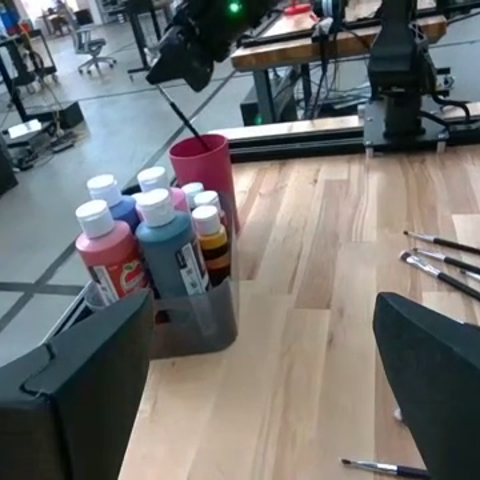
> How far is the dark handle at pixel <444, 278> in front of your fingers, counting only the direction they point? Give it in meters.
0.305 m
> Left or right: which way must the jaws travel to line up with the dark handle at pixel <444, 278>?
right
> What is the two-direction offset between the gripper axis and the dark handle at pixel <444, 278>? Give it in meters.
0.211 m right and 0.127 m down
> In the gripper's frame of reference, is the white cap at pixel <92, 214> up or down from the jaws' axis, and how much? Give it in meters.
0.044 m down
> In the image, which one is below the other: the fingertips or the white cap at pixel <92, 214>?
the fingertips
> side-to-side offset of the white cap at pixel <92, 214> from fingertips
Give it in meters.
0.123 m left
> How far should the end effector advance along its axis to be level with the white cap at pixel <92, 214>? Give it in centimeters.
25.1 cm
